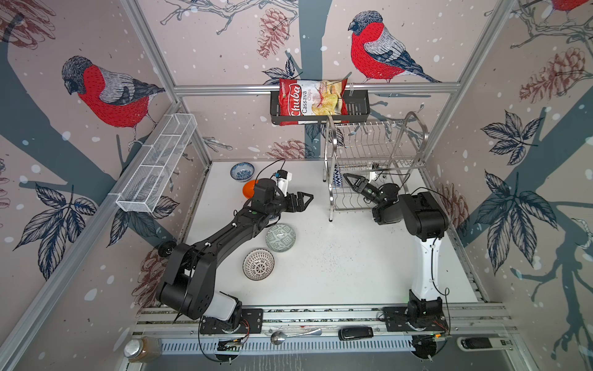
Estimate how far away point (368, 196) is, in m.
0.914
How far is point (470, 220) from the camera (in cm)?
92.5
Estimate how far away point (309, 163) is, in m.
1.297
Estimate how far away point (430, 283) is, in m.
0.634
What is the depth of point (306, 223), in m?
0.992
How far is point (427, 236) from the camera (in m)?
0.610
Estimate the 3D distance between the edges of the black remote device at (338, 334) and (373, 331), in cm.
11.2
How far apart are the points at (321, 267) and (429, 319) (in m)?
0.372
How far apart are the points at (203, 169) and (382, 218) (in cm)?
98.6
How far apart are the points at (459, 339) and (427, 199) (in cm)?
46.0
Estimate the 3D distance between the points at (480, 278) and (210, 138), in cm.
136.2
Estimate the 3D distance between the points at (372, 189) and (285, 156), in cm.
56.4
